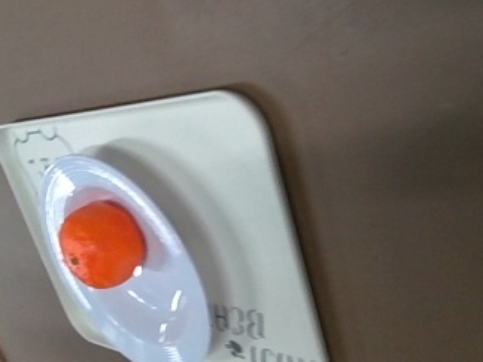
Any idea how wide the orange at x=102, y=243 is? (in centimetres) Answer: 7.0 centimetres.
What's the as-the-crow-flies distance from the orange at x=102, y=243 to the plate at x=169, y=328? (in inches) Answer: 4.6 inches.
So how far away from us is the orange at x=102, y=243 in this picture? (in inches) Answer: 19.0 inches.
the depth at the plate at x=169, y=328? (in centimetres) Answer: 55.1 centimetres.
